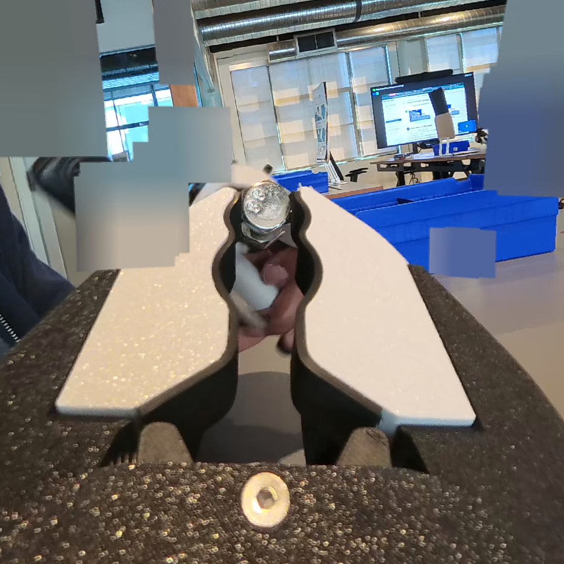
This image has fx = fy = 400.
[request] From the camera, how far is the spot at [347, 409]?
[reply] The camera is 7.2 cm from the spot at [347, 409].
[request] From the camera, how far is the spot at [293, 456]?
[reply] The camera is 27.5 cm from the spot at [293, 456].
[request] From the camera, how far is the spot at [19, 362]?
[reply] The camera is 7.0 cm from the spot at [19, 362].
